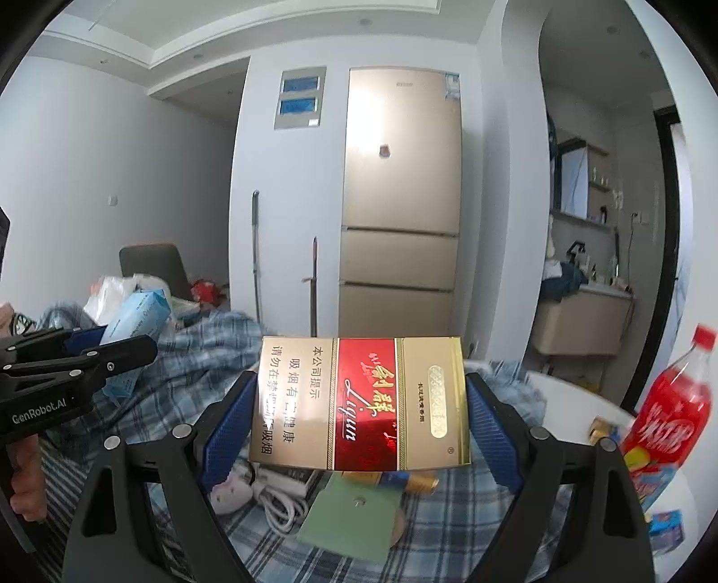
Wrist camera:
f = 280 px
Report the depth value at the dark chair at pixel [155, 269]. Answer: 36.7 inches
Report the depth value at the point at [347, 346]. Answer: 4.5 inches
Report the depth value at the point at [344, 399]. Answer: 4.0 inches
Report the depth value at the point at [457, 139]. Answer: 39.9 inches
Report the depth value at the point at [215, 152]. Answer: 114.8 inches
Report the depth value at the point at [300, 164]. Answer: 63.4 inches
